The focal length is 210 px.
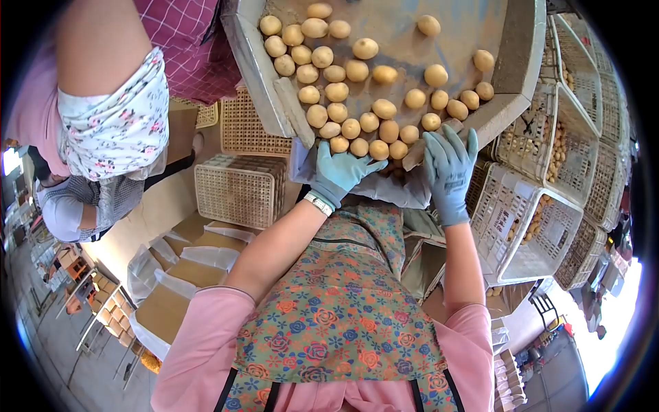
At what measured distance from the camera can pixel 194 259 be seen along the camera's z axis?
928mm

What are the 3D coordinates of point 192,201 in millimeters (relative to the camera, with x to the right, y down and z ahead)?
(-1030, -73, 1475)

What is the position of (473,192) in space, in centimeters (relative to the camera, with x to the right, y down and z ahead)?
(66.1, -8.1, 75.5)

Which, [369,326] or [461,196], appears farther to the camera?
[461,196]

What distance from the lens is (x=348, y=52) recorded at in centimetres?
33.5

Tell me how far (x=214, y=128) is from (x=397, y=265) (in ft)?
4.370

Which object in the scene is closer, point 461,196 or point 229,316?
point 229,316

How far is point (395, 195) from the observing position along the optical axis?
0.624 meters

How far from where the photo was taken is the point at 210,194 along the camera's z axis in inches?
44.60

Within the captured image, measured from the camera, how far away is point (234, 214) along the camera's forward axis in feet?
3.891

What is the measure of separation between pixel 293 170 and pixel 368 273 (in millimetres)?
377

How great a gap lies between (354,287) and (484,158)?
0.793m

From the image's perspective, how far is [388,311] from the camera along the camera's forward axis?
267mm

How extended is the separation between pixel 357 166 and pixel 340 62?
236 millimetres

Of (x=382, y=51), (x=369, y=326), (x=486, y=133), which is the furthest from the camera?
(x=382, y=51)

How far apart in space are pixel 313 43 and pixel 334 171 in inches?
11.09

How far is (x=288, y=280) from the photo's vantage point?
12.61 inches

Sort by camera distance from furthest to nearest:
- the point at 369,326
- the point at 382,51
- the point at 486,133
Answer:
1. the point at 382,51
2. the point at 486,133
3. the point at 369,326

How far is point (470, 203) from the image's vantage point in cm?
75.7

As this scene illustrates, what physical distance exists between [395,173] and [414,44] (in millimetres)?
606

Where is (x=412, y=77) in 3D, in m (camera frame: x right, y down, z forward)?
(0.190, -0.280, 0.354)

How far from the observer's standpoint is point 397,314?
0.265m

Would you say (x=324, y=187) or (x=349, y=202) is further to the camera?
(x=349, y=202)
